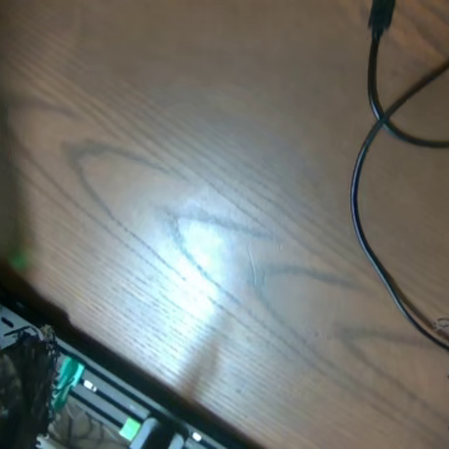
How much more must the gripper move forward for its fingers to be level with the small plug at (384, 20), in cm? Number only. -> 27.2
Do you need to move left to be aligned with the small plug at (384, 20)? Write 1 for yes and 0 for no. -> 0
